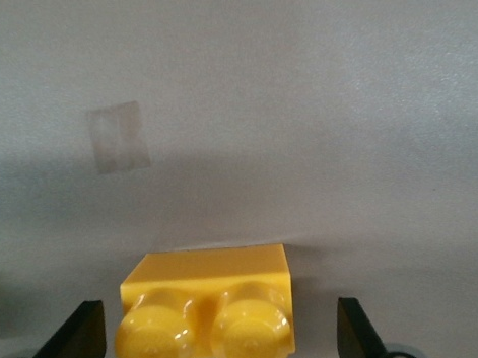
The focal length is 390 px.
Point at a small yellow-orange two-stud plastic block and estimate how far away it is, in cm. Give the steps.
Pixel: (214, 303)
Opposite edges: (121, 320), (291, 309)
Size in pixels = √((291 - 121)² + (320 - 309)²) = 170 px
Physical size ≈ 5.8 cm
Distance = focal length · physical size / size in pixels = 390 · 5.8 / 170 = 13.3 cm
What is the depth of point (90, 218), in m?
0.17
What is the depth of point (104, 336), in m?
0.15
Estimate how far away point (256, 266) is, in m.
0.15
